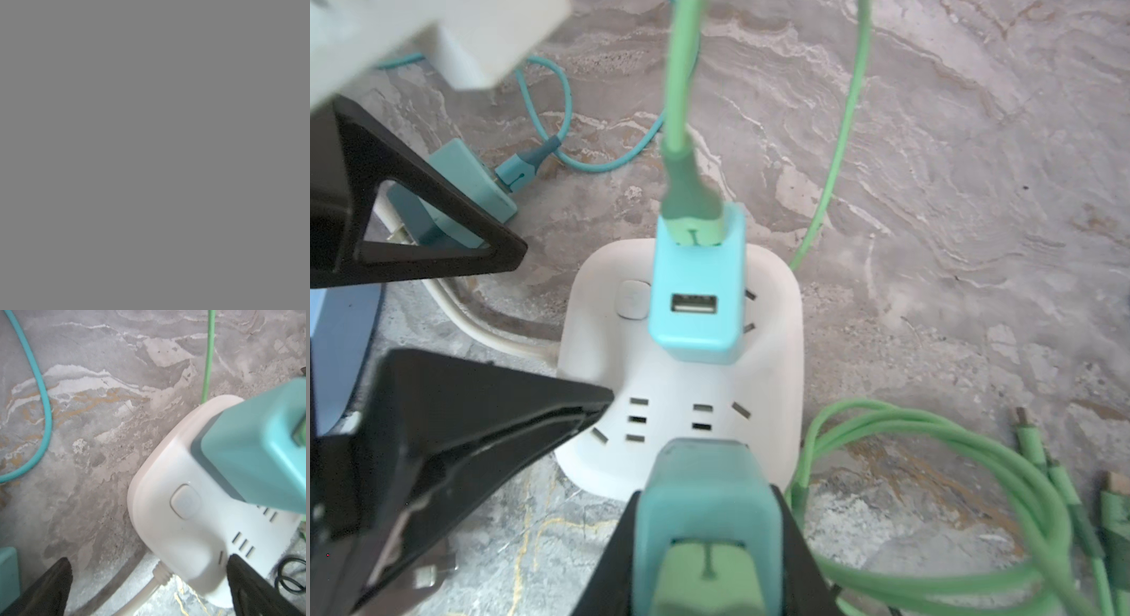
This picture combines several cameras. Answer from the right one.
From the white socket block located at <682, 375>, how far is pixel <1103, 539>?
Around 17.6 cm
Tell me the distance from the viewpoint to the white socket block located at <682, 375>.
Around 13.8 cm
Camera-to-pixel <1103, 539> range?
Around 15.3 cm
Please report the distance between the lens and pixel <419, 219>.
Around 16.0 cm
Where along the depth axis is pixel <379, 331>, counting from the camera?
Around 17.7 cm
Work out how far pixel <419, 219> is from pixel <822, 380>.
Around 20.3 cm
